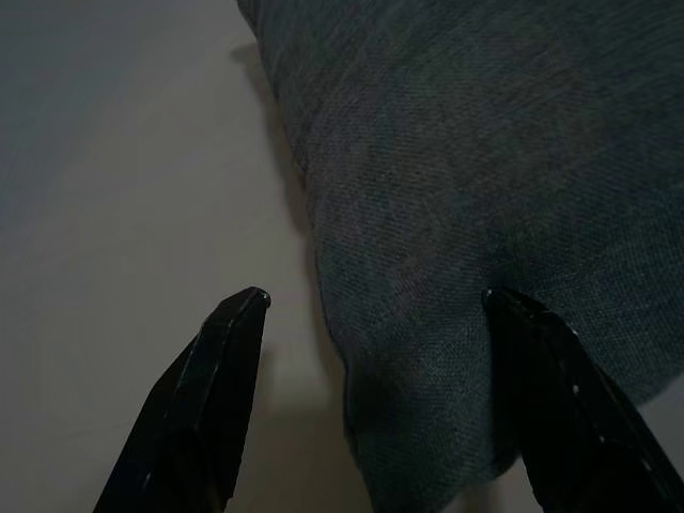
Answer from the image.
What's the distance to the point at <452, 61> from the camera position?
Its depth is about 10.4cm.

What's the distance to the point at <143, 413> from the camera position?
Its depth is about 7.0cm.

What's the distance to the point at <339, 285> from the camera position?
Its depth is about 11.0cm.

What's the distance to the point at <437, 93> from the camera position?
Its depth is about 10.4cm.

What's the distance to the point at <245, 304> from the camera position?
Its depth is about 9.7cm.

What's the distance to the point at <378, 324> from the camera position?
Its depth is about 10.1cm.

